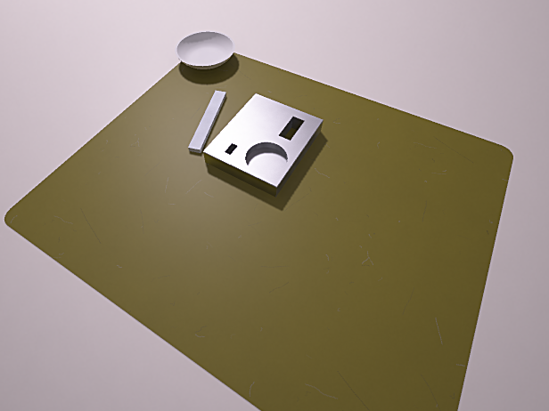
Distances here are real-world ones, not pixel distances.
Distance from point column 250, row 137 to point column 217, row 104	83 millimetres
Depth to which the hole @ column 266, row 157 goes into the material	9 millimetres
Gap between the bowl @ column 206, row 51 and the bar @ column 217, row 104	39 millimetres
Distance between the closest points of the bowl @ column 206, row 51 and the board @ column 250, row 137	80 millimetres
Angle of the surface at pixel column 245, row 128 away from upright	90 deg
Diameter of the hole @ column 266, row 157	46 millimetres
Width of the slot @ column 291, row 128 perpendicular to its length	15 millimetres
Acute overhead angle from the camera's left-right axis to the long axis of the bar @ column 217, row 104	78 deg
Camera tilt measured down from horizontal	58 deg
